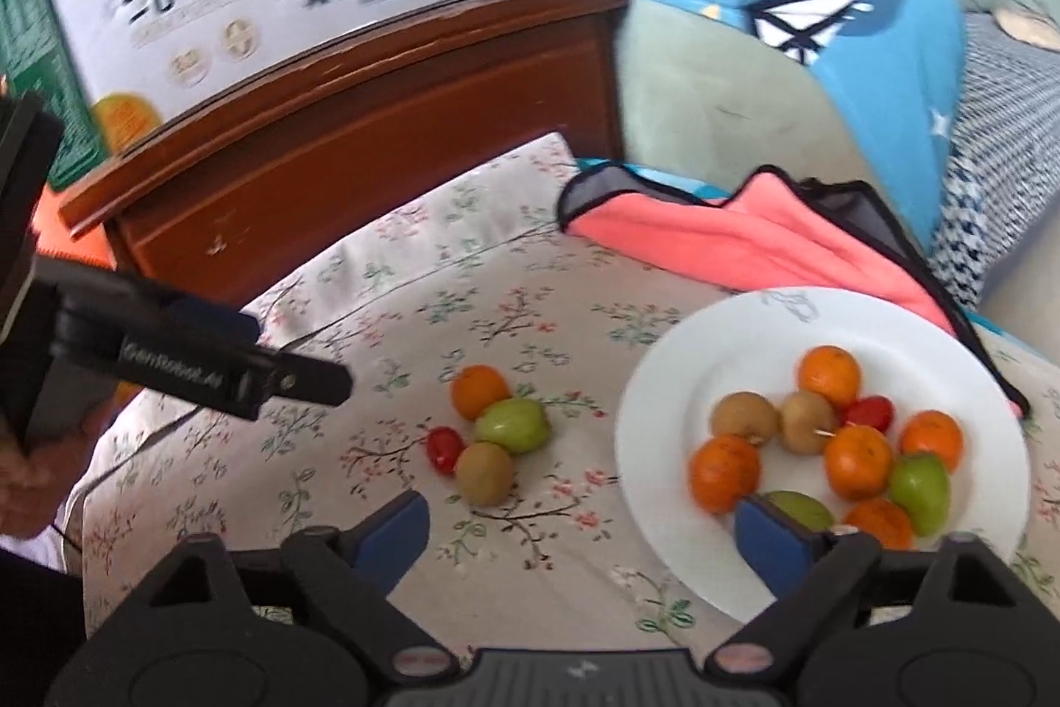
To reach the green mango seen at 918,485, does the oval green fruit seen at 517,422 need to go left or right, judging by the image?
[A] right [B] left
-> A
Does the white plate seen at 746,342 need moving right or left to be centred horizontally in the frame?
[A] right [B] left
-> B
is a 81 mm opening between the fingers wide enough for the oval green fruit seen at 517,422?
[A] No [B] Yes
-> B
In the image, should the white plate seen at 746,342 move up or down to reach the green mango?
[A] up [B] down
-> B
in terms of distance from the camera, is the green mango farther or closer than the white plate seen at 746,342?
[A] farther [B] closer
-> B
